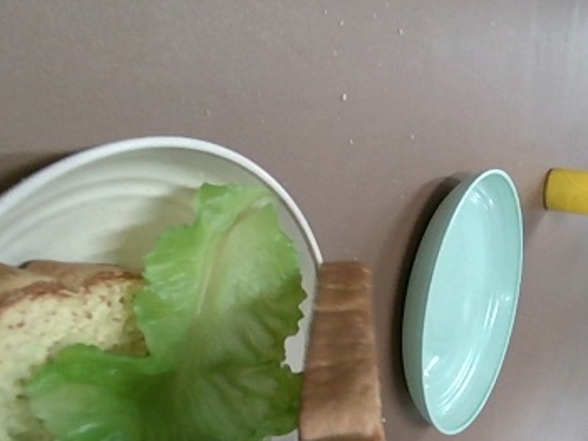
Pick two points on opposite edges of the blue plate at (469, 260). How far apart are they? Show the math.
Physical size: about 19.0 cm
Edges: (436, 426), (487, 171)
Size in pixels = sqrt((487 - 436)^2 + (426 - 171)^2) = 260 px
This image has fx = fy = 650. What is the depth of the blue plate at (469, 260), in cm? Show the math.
Distance = focal length * physical size / size in pixels = 650 * 19.0 / 260 = 47.5 cm
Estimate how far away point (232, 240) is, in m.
0.22
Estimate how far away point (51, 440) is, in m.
0.19
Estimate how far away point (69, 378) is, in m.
0.18
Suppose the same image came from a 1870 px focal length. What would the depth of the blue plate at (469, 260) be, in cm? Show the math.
Distance = focal length * physical size / size in pixels = 1870 * 19.0 / 260 = 136.7 cm
